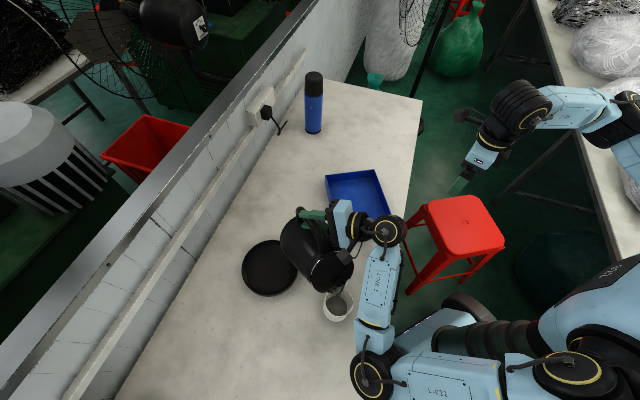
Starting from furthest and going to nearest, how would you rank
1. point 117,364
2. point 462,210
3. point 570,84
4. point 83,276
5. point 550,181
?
point 550,181 > point 570,84 > point 462,210 > point 117,364 > point 83,276

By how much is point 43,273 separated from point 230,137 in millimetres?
780

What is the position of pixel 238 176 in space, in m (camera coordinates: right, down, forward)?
(-0.313, -0.090, 0.995)

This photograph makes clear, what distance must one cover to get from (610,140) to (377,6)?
7.399 feet

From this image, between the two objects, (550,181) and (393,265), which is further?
(550,181)

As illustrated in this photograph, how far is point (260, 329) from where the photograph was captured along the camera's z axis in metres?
0.748

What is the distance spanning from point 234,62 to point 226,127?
1.149 metres

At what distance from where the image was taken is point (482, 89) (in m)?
2.710

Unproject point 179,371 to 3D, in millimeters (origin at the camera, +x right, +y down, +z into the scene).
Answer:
(-374, 456, 688)

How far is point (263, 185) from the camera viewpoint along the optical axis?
3.351 ft

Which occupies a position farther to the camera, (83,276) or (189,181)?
(189,181)

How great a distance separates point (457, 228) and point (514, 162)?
1.458m

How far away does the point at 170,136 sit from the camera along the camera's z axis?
1877mm

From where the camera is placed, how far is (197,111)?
2.222 meters

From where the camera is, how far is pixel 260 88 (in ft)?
3.161

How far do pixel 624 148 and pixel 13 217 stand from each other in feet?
5.619

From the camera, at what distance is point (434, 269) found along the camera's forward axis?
126.2 centimetres

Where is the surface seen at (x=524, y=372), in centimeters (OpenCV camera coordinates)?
(31.2, 26.3, 39.4)

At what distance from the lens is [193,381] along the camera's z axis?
677 millimetres

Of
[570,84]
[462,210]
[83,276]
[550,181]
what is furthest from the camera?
[550,181]

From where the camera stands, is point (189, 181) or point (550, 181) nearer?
point (189, 181)

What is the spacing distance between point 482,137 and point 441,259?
2.697 feet

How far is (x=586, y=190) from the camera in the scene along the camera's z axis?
6.679 feet
